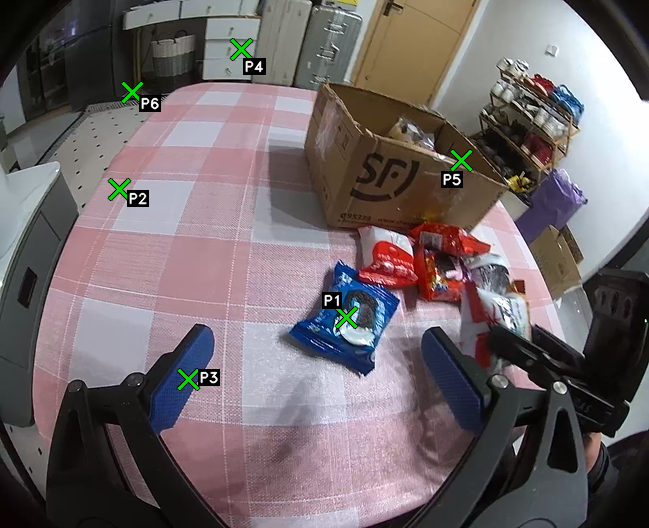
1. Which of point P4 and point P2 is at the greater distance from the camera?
point P4
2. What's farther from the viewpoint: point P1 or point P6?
point P6
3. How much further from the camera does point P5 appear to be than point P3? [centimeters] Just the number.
21.6
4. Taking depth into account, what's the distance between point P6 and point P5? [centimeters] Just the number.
240.1
